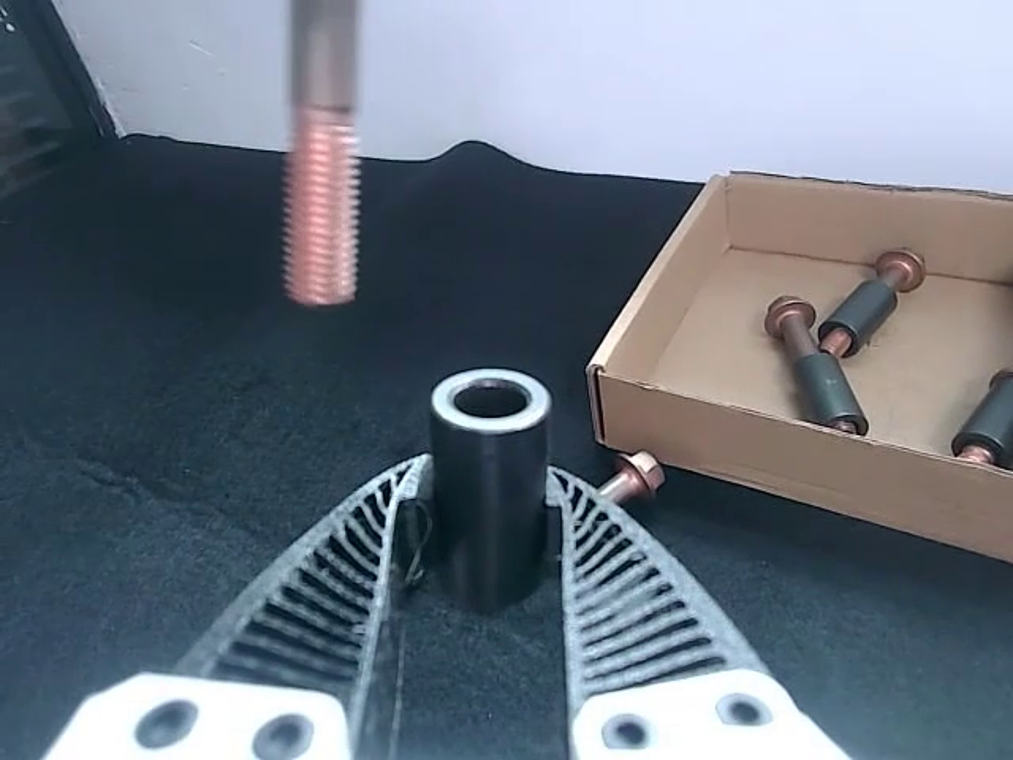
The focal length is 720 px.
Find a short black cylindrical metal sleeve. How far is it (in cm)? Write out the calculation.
Location: (477, 550)
Edges: (490, 369), (490, 610)
Apparent span = 610 - 369 = 241 px
Physical span ≈ 4.3 cm
Distance = focal length * physical span / apparent span = 720 * 4.3 / 241 = 12.8 cm
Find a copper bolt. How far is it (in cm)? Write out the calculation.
Location: (638, 478)
Edges: (617, 470), (654, 492)
Apparent span = sqrt((654 - 617)^2 + (492 - 470)^2) = 43 px
Physical span ≈ 1.4 cm
Distance = focal length * physical span / apparent span = 720 * 1.4 / 43 = 23.4 cm
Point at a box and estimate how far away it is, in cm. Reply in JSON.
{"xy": [765, 236], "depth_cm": 35.1}
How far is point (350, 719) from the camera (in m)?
0.078
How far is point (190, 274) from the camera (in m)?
0.440
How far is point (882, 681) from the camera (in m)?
0.202
